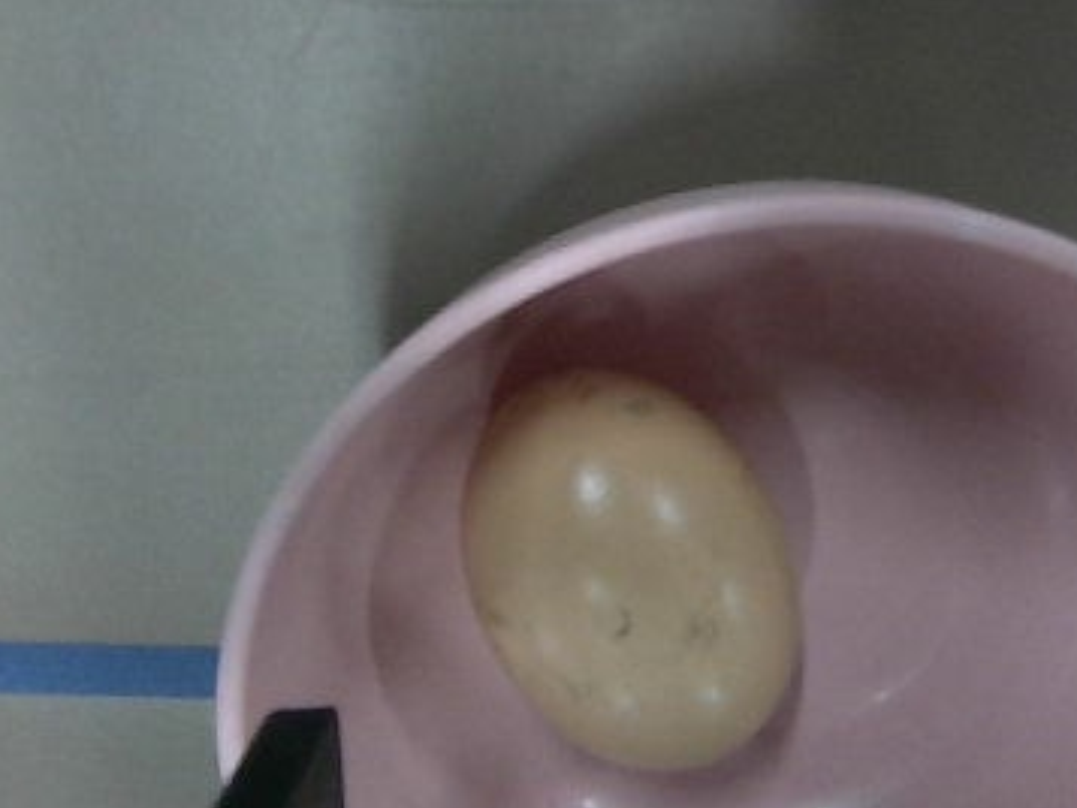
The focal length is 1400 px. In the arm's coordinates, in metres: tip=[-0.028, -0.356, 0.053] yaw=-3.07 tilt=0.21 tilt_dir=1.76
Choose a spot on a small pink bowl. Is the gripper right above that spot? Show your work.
Small pink bowl: pixel (1066, 523)
Spot straight below the gripper: (739, 630)
Offset right in the picture ≈ 0.048 m
Offset up in the picture ≈ 0.003 m
Picture right, in the arm's axes = (cos(yaw), sin(yaw)) = (cos(-3.07), sin(-3.07)) = (-0.997, -0.072)
Picture up, in the arm's axes = (-sin(yaw), cos(yaw)) = (0.072, -0.997)
Move = offset right × picture right + offset up × picture up = 0.048 × (-0.997, -0.072) + 0.003 × (0.072, -0.997) = (-0.048, -0.006) m
Target = tip + move = (-0.028, -0.356) + (-0.048, -0.006) = (-0.076, -0.362) m
Length of the move = √((-0.048)² + (-0.006)²) = 0.048 m
Lined up (within 0.02 m)? 0.048 ≥ 0.02, so no
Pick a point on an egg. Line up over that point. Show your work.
Egg: pixel (629, 574)
Spot straight below the gripper: (739, 630)
Offset right in the picture ≈ -0.014 m
Offset up in the picture ≈ 0.008 m
Picture right, in the arm's axes = (cos(yaw), sin(yaw)) = (cos(-3.07), sin(-3.07)) = (-0.997, -0.072)
Picture up, in the arm's axes = (-sin(yaw), cos(yaw)) = (0.072, -0.997)
Move = offset right × picture right + offset up × picture up = -0.014 × (-0.997, -0.072) + 0.008 × (0.072, -0.997) = (0.015, -0.007) m
Target = tip + move = (-0.028, -0.356) + (0.015, -0.007) = (-0.013, -0.363) m
Length of the move = √(0.015² + (-0.007)²) = 0.017 m
Lined up already (within 0.02 m)? 0.017 < 0.02, so yes
